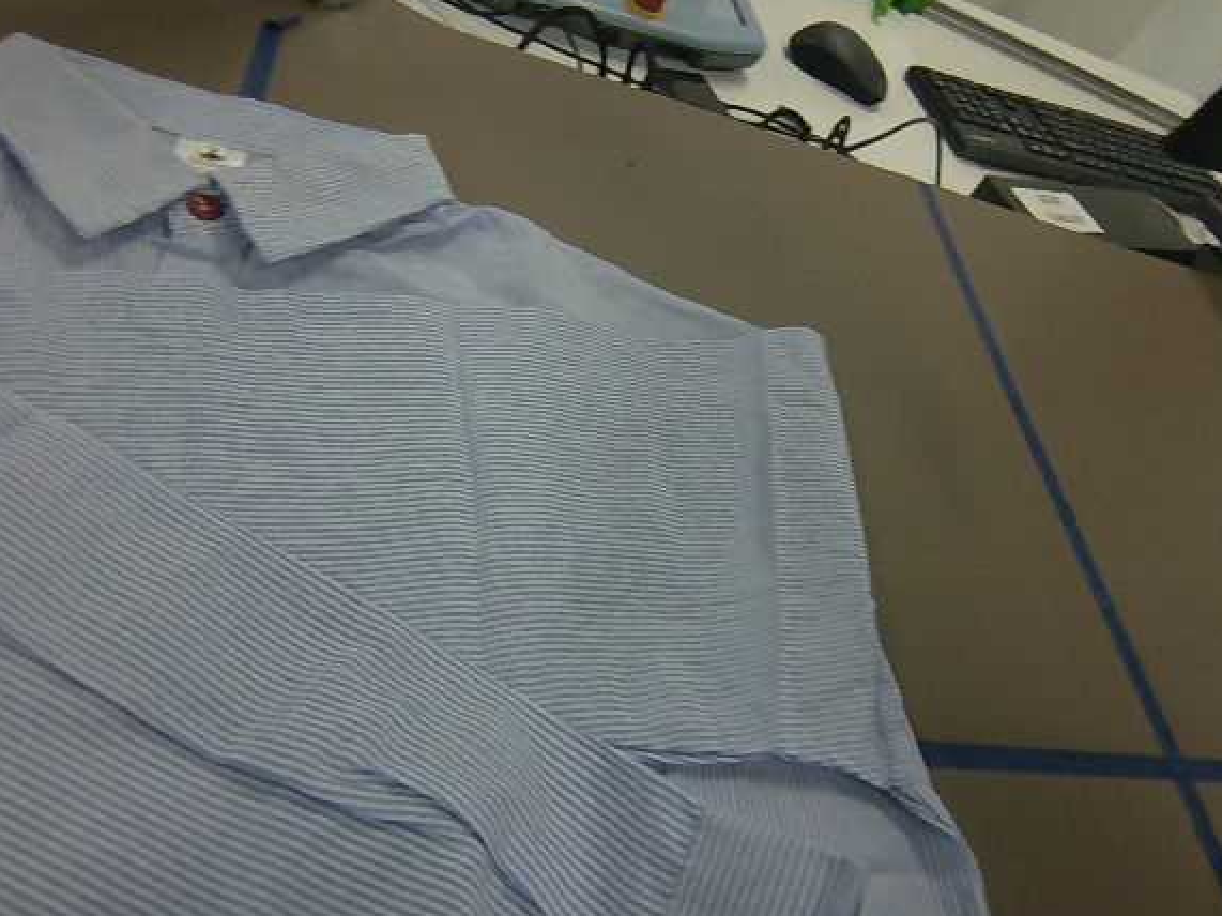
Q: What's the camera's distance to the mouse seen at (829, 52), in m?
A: The depth is 0.935 m.
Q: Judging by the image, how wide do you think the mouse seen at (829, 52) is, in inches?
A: roughly 2.2 in
